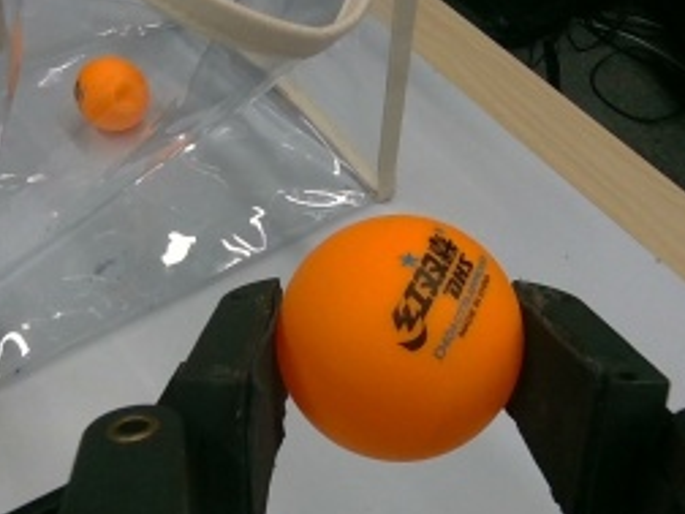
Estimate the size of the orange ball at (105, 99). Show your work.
Physical size ≈ 3.9 cm
Opposite edges: (86, 119), (136, 69)
Size in the image = √((136 − 86)² + (119 − 69)²) = 71 px
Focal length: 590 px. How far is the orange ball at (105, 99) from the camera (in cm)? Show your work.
Depth = focal length × physical size ÷ size in the image = 590 × 3.9 ÷ 71 = 32.4 cm
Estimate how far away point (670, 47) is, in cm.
160.5
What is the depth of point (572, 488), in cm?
7.6
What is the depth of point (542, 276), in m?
0.333
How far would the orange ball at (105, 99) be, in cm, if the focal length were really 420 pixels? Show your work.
Depth = focal length × physical size ÷ size in the image = 420 × 3.9 ÷ 71 = 23.1 cm
